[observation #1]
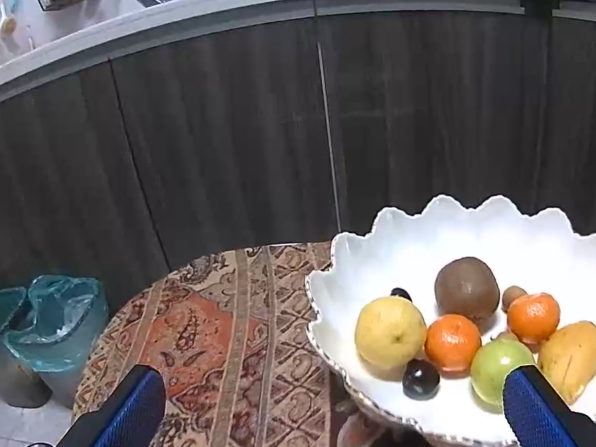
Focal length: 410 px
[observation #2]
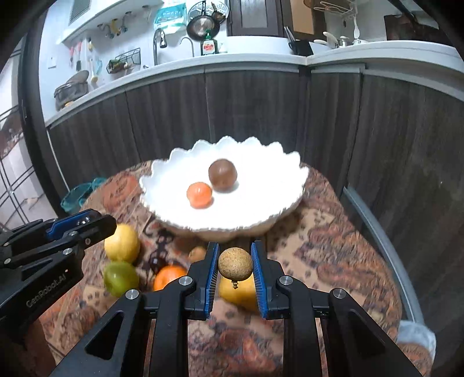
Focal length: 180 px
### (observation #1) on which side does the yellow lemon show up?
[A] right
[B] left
A

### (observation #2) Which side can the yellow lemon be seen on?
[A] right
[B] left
B

